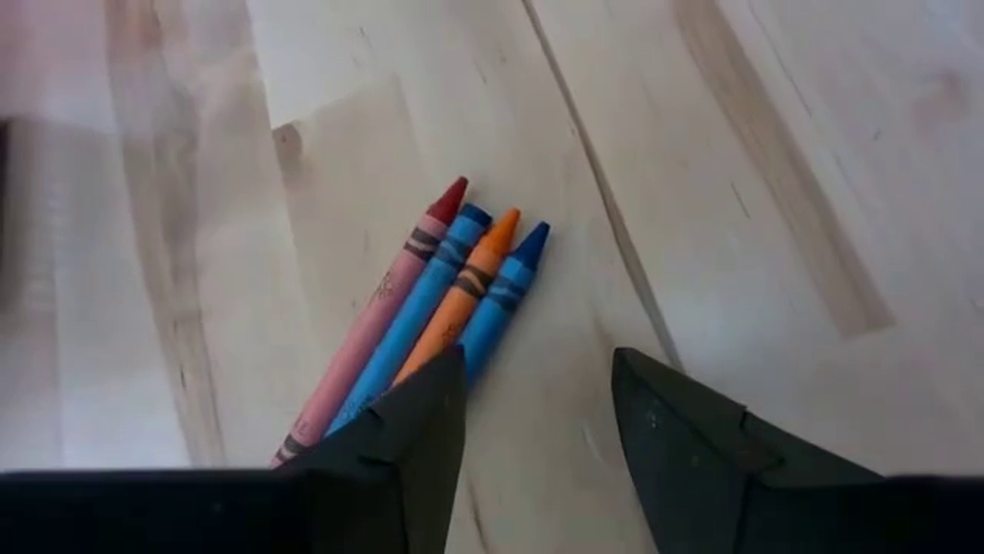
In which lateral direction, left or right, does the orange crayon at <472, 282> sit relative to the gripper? Confirmed: left.
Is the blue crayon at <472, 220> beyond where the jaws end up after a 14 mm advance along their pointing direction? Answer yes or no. Yes.
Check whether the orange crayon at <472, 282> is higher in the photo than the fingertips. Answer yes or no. Yes.
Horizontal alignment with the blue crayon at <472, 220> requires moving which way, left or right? Going by the photo, left.
